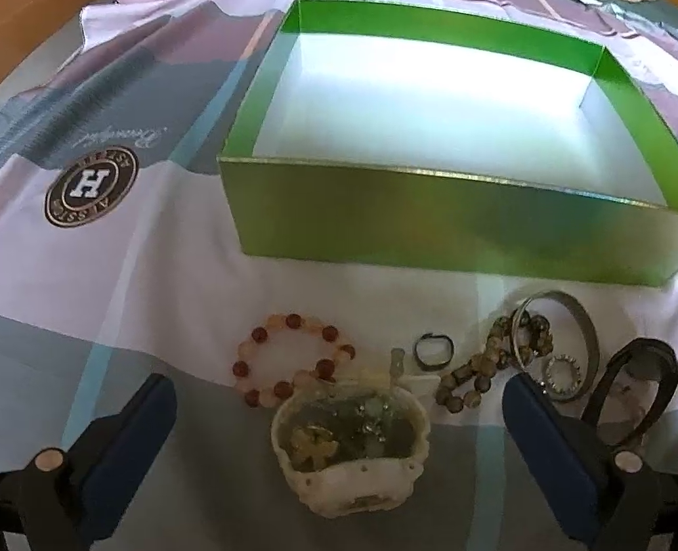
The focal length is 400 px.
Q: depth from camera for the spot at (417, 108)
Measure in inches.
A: 11.7 inches
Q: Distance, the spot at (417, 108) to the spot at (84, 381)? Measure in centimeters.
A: 29.7 centimeters
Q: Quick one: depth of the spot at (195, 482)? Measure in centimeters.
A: 15.7 centimeters
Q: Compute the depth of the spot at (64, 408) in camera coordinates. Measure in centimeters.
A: 16.9 centimeters
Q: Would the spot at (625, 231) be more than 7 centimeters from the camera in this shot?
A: Yes
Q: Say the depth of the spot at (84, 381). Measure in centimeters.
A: 17.8 centimeters
